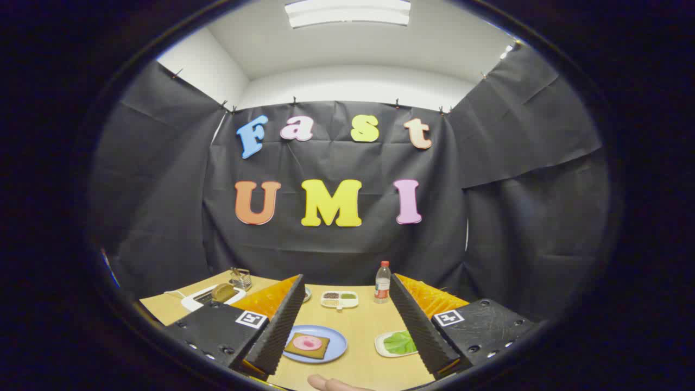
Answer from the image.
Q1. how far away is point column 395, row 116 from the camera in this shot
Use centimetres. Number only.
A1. 112.7

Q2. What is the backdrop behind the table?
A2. Black cloth hangs behind the table.

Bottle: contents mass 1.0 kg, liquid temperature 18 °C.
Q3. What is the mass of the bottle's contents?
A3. 1.0 kg

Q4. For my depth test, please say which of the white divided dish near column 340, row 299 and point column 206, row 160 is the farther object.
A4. point column 206, row 160

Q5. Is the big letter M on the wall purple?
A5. No, it's yellow.

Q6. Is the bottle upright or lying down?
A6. Upright.

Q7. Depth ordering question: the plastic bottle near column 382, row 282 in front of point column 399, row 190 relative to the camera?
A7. yes

